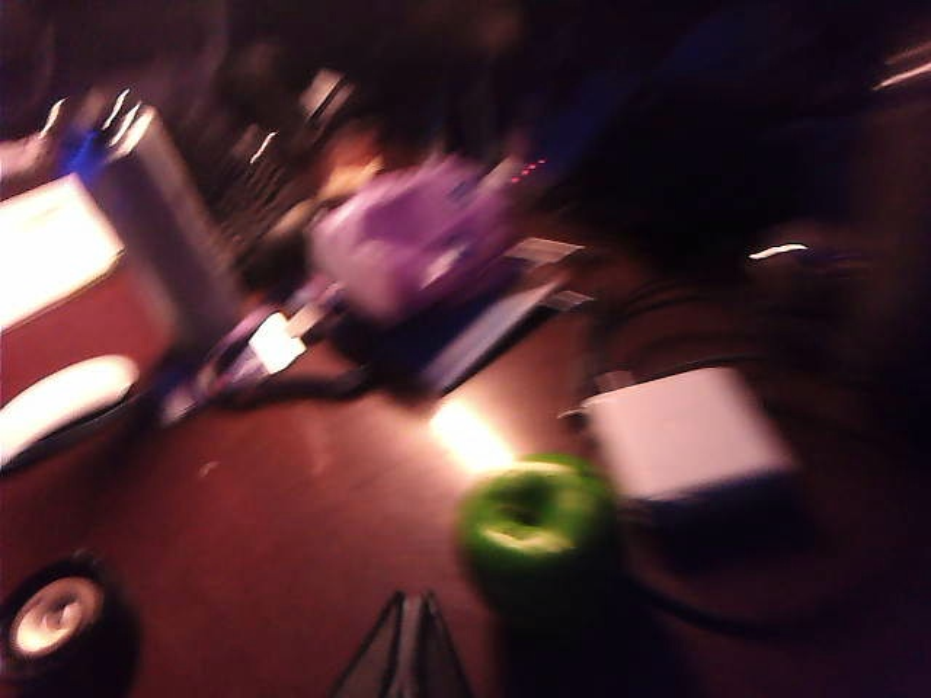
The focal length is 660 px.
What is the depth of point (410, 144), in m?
0.767
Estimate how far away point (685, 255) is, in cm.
53.1
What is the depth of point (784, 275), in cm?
41.7
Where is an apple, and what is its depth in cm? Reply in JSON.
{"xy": [538, 524], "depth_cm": 28.8}
